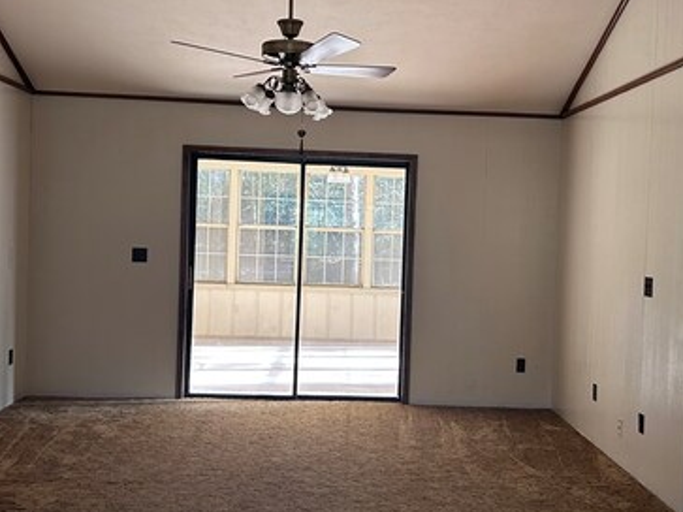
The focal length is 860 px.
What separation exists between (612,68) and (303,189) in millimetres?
2602

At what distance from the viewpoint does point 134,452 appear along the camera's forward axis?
539 centimetres

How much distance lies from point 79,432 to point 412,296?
9.04ft

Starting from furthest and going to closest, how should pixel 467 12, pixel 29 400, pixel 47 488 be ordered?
pixel 29 400
pixel 467 12
pixel 47 488

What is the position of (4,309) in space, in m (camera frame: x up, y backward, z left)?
(-0.40, -6.47, 2.50)

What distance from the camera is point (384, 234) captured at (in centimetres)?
813

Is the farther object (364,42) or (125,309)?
(125,309)

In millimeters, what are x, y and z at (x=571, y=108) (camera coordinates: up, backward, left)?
(1162, -6666, -1808)

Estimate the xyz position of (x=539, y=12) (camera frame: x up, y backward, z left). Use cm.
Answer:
(157, -548, -128)

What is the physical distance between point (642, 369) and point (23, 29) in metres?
4.63

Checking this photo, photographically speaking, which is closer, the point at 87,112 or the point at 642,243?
the point at 642,243

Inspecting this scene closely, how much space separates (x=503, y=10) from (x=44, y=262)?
160 inches

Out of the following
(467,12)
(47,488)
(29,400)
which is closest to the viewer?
(47,488)

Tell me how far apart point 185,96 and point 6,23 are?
1.46 m

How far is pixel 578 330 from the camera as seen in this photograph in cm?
630

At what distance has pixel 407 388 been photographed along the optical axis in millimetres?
7045

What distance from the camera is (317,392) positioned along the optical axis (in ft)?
24.0

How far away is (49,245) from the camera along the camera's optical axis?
694 centimetres

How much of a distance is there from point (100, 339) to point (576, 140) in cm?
409

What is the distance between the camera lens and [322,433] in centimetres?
597

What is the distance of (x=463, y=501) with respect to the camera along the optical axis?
454cm

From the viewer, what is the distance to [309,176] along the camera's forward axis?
7992 millimetres

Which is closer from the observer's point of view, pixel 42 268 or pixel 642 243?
pixel 642 243
